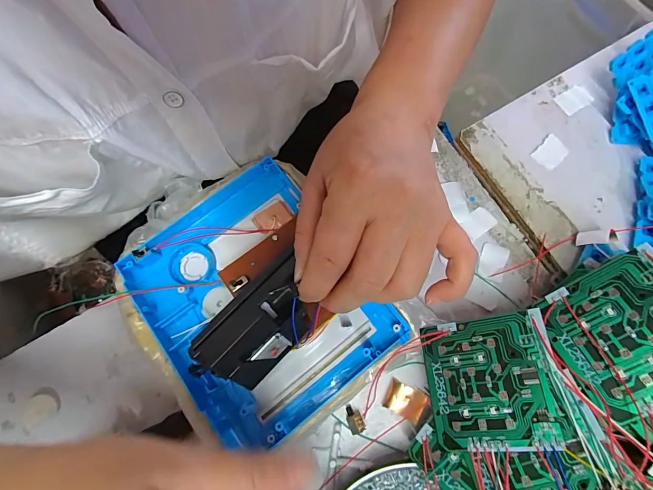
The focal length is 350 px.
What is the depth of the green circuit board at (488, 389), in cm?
20.6
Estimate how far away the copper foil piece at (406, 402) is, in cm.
24.9
